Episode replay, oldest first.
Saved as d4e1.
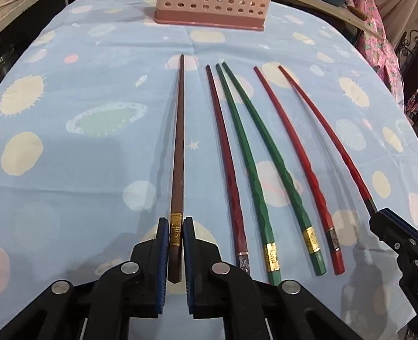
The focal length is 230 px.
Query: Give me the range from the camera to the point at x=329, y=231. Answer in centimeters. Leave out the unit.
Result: 16.5
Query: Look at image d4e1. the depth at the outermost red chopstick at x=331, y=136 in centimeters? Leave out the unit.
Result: 22.1
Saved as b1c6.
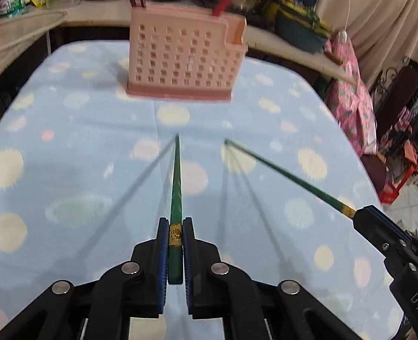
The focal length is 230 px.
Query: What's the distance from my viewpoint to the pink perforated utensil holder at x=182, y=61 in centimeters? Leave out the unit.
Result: 31.2
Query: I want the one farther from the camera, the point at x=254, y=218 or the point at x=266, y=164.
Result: point at x=266, y=164
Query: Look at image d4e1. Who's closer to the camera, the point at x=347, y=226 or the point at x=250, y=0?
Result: point at x=347, y=226
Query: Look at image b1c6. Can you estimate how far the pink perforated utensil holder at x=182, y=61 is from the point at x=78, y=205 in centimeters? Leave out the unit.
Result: 24.7
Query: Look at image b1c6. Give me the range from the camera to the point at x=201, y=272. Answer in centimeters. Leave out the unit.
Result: 7.6
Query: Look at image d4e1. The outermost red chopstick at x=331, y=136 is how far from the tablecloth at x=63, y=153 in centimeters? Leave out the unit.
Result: 26.2
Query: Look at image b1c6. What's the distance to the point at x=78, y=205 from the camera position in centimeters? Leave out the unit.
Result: 21.0
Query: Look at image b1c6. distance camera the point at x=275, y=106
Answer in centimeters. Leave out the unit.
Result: 43.0
